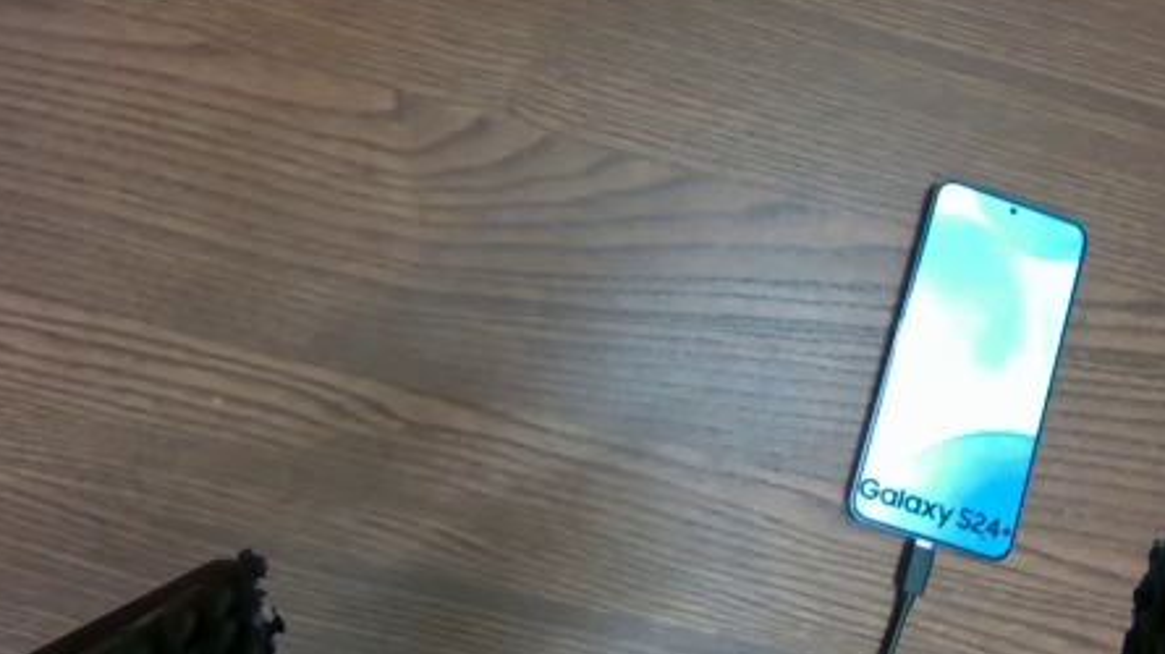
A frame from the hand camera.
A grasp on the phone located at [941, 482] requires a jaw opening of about 3 inches.
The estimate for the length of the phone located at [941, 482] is 6 inches.
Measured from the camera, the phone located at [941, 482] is 14 inches away.
